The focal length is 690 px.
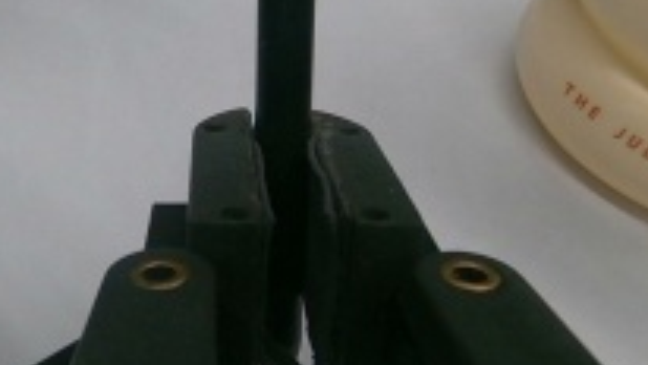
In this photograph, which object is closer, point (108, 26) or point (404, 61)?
point (108, 26)

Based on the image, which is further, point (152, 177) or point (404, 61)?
point (404, 61)

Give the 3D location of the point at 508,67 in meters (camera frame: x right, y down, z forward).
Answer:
(0.057, -0.036, 0.224)

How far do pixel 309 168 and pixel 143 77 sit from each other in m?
0.11

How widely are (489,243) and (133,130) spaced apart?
0.296 feet

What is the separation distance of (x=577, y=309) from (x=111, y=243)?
105 millimetres

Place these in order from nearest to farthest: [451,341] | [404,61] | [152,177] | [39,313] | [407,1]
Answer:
[451,341] → [39,313] → [152,177] → [404,61] → [407,1]

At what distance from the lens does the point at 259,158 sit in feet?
0.26

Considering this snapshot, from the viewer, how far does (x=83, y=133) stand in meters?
0.16

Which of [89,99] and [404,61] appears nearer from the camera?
[89,99]

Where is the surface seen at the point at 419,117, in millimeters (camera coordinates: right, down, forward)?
(26, -18, 196)

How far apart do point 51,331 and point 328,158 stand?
0.251 feet

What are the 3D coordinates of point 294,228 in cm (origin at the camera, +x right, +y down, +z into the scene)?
(-0.4, 0.6, 8.7)

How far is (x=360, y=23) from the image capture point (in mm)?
221

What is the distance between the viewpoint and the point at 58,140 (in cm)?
15.7

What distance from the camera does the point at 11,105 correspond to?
0.525 ft

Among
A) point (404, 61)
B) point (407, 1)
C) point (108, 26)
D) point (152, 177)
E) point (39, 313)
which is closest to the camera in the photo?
point (39, 313)

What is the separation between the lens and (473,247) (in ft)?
0.55

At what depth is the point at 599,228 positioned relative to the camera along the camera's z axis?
184 mm

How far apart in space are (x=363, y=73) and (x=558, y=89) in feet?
0.17

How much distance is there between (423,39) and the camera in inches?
8.78

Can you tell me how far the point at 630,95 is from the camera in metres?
0.17

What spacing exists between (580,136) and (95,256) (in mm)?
123
